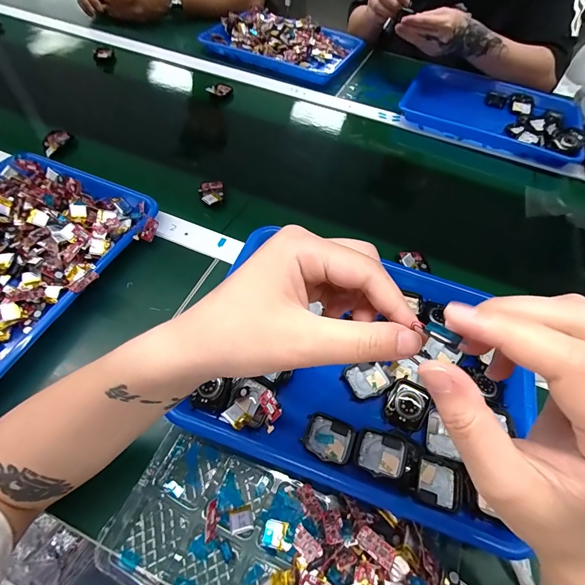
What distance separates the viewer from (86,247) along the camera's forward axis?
1.310 ft

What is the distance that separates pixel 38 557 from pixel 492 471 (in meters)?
0.890

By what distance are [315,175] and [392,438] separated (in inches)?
30.13

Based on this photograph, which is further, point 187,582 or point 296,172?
point 296,172

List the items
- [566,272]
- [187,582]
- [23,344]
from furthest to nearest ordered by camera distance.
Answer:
[566,272]
[23,344]
[187,582]

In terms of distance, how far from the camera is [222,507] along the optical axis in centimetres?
28.9

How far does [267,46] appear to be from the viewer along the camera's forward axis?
77.3 centimetres

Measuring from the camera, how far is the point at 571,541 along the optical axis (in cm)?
13.5

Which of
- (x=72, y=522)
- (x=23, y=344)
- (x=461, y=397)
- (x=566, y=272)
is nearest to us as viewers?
(x=461, y=397)

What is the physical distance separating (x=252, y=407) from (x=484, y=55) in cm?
81.9

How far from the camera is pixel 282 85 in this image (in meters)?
0.704

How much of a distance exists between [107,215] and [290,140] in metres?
0.548

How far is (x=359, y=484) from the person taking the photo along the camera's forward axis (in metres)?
0.288

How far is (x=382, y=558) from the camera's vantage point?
0.850 ft

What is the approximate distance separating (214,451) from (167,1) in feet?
3.378

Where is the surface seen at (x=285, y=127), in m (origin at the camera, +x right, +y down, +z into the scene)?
(-0.017, -0.390, 0.815)

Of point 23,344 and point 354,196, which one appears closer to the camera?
point 23,344

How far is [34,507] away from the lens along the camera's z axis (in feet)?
0.788

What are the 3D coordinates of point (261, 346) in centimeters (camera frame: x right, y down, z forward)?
(-1.3, 2.3, 14.5)

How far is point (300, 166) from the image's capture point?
89.5 centimetres

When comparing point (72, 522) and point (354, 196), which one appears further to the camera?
point (354, 196)

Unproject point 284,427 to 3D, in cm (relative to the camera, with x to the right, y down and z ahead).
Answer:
(-0.7, 12.3, 31.4)

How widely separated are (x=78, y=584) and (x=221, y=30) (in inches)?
41.92
